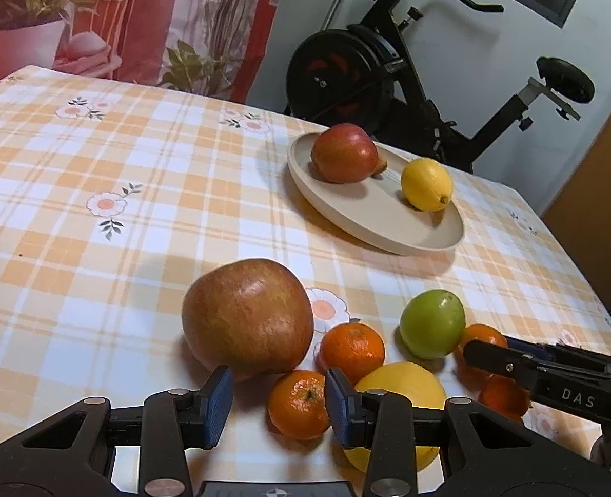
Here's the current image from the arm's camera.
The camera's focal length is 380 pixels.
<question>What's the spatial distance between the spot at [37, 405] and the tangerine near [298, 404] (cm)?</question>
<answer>about 13.2 centimeters</answer>
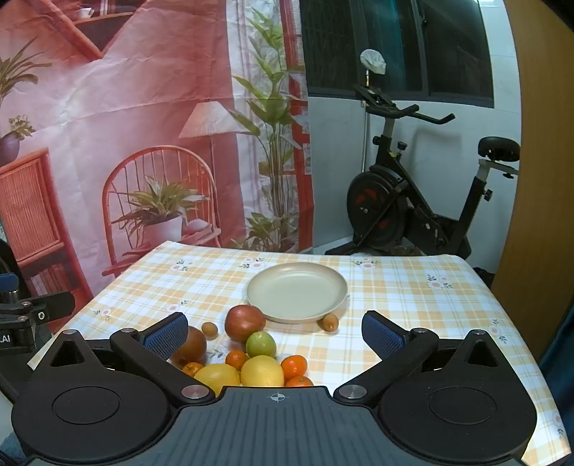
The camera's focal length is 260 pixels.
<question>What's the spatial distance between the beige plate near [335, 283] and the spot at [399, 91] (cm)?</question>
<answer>about 169.8 centimeters</answer>
